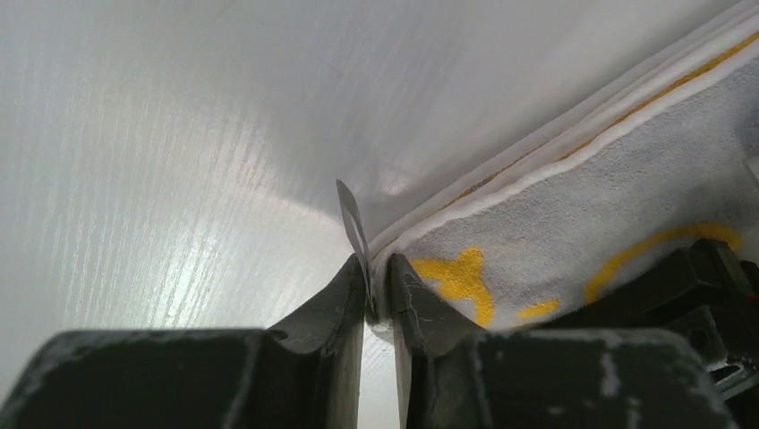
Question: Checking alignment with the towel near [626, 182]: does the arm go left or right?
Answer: Right!

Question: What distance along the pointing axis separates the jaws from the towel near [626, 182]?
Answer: About 23 millimeters.

